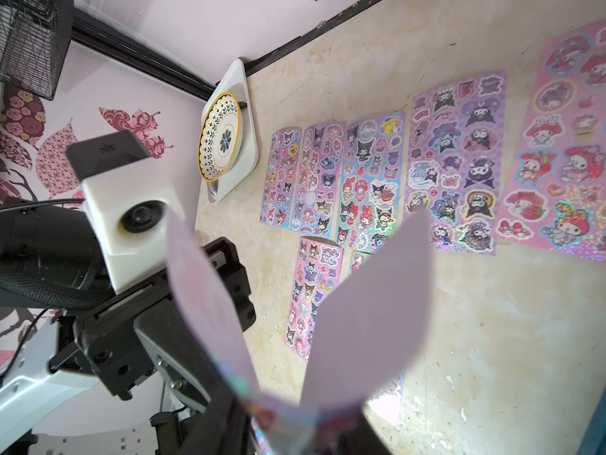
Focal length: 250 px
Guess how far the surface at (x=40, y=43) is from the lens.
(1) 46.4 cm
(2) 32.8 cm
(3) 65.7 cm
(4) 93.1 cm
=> 1
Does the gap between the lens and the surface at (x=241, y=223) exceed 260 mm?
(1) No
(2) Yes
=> 2
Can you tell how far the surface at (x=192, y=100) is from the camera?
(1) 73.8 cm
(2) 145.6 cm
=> 1
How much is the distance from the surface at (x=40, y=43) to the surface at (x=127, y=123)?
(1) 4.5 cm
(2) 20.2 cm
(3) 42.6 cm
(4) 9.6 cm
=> 2
